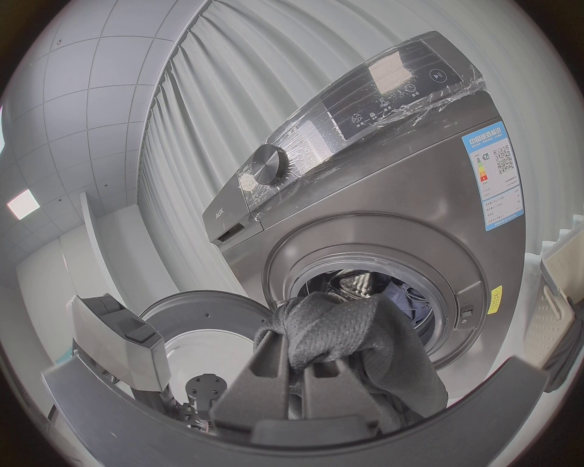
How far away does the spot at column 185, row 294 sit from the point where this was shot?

Around 0.297 metres.

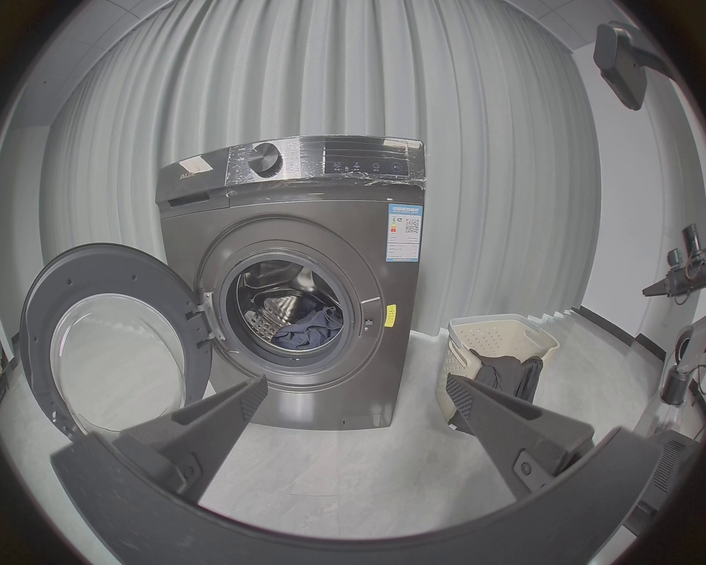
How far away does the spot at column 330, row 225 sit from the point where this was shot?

Around 0.343 metres.

